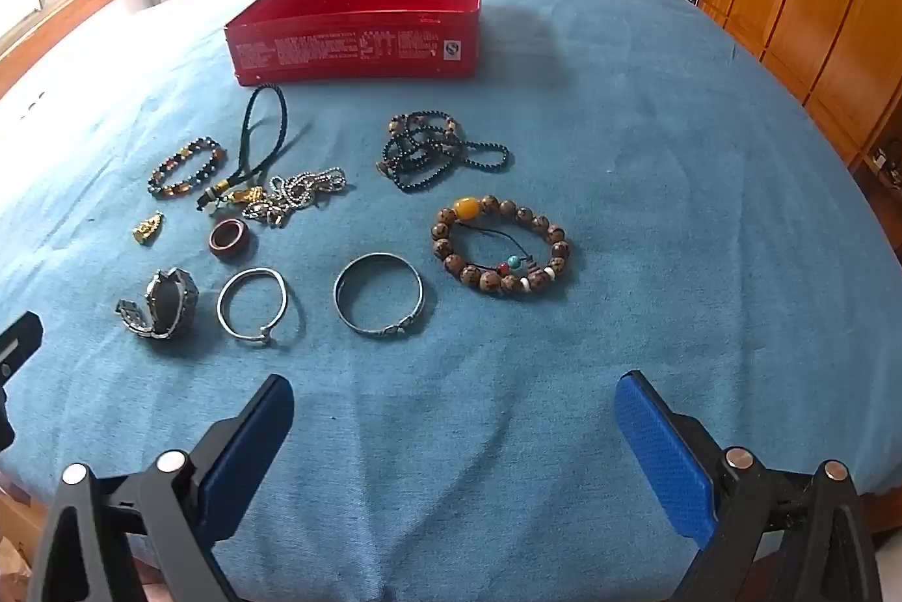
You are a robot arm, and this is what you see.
Q: Toward which side of the frame must the small gold charm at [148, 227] be moved to get to the blue cloth at [455, 474]? Say left or right.
A: right
Q: I need the small gold charm at the jewelry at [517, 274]. Do I move it left or right in the picture?
A: right
Q: Is the jewelry less than 50 mm wide from edge to edge? Answer yes or no.
A: no
Q: Given the small gold charm, is the blue cloth at [455, 474] down or up from it in the picture?
A: down
Q: Answer down or up: on screen, which way is the jewelry from the blue cloth at [455, 474]?
A: up
